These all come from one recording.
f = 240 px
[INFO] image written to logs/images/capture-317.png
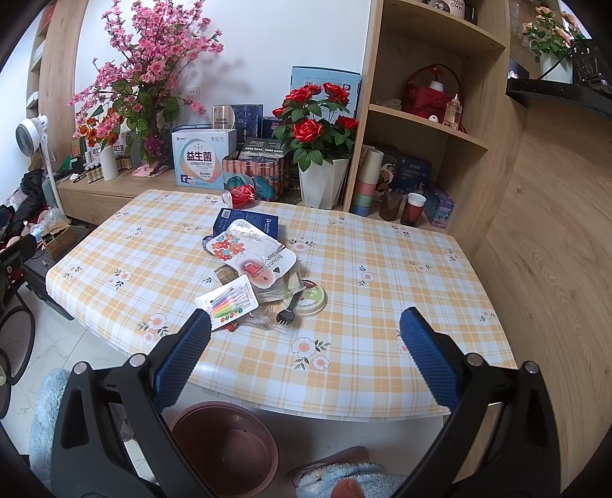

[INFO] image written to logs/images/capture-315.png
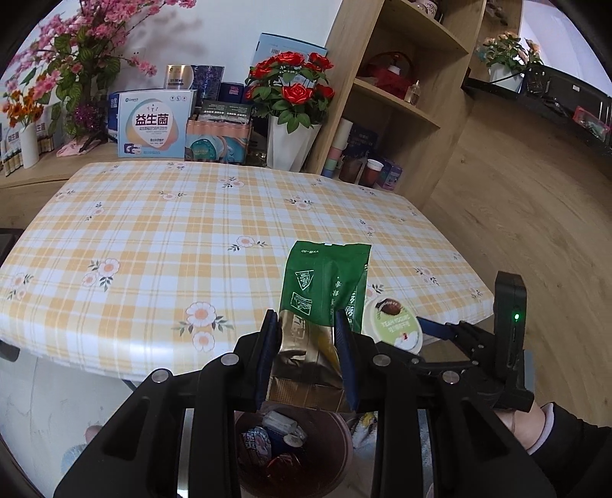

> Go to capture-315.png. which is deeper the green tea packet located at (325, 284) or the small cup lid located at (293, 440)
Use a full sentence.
For the green tea packet located at (325, 284) versus the small cup lid located at (293, 440), the deeper object is the small cup lid.
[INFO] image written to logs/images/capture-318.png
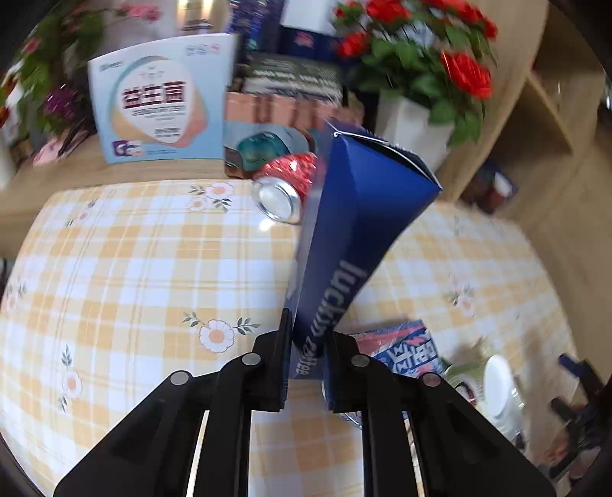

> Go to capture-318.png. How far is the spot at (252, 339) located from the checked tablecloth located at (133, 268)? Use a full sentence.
The distance of the spot at (252, 339) from the checked tablecloth located at (133, 268) is about 145 mm.
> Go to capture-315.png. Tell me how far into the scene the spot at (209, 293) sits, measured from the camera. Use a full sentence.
Relative to the camera, the spot at (209, 293) sits at a depth of 296 mm.
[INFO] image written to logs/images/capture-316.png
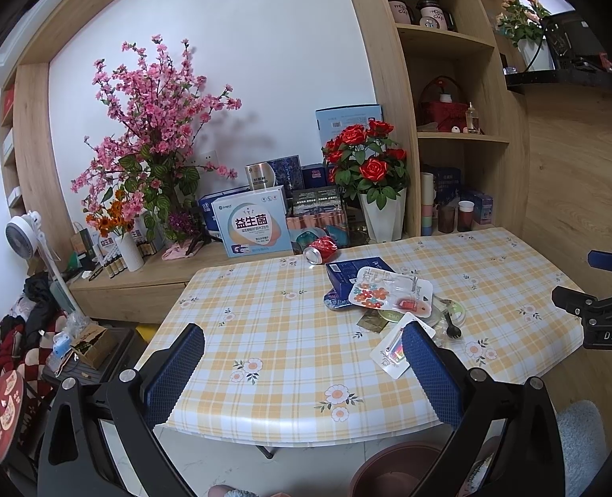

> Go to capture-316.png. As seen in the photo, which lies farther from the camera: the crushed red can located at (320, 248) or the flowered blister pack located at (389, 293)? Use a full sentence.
Checking the crushed red can located at (320, 248) against the flowered blister pack located at (389, 293), the farther from the camera turns out to be the crushed red can.
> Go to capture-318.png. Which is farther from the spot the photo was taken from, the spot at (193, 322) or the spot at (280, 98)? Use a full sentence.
Looking at the spot at (193, 322) and the spot at (280, 98), the one further back is the spot at (280, 98).
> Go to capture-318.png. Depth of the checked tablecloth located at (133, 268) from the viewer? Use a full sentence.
The checked tablecloth located at (133, 268) has a depth from the camera of 198 mm.
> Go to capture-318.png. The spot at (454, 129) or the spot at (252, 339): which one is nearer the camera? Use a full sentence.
The spot at (454, 129) and the spot at (252, 339) differ in depth, and the closer of them is the spot at (252, 339).
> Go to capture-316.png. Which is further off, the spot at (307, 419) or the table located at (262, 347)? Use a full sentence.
Of the spot at (307, 419) and the table located at (262, 347), the more distant from the viewpoint is the table located at (262, 347).
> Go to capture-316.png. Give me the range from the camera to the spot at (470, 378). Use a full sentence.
From the lens, the spot at (470, 378) is about 63 mm away.
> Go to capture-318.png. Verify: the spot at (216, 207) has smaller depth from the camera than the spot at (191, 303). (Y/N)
N
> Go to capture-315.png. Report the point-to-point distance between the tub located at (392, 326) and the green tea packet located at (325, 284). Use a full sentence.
The vector from the tub located at (392, 326) to the green tea packet located at (325, 284) has a length of 152 mm.
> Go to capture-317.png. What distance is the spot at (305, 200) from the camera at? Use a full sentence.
Looking through the camera, the spot at (305, 200) is about 797 mm away.
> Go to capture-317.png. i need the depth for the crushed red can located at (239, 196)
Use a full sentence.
The depth of the crushed red can located at (239, 196) is 687 mm.
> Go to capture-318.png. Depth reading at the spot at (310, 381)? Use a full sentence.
The spot at (310, 381) lies at roughly 176 mm from the camera.
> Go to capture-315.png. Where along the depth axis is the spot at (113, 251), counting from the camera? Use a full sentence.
From where the picture was taken, the spot at (113, 251) is about 285 mm away.
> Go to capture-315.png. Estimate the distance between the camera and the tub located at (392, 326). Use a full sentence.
In camera coordinates, the tub located at (392, 326) has a depth of 233 mm.
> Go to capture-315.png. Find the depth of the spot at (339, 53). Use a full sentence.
The estimated depth of the spot at (339, 53) from the camera is 590 mm.
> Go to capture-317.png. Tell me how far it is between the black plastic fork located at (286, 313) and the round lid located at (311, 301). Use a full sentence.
The distance separating the black plastic fork located at (286, 313) and the round lid located at (311, 301) is roughly 61 mm.
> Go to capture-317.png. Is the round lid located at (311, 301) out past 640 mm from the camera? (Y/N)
N
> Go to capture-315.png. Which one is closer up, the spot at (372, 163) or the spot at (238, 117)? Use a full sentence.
Between the spot at (238, 117) and the spot at (372, 163), the nearer to the camera turns out to be the spot at (238, 117).
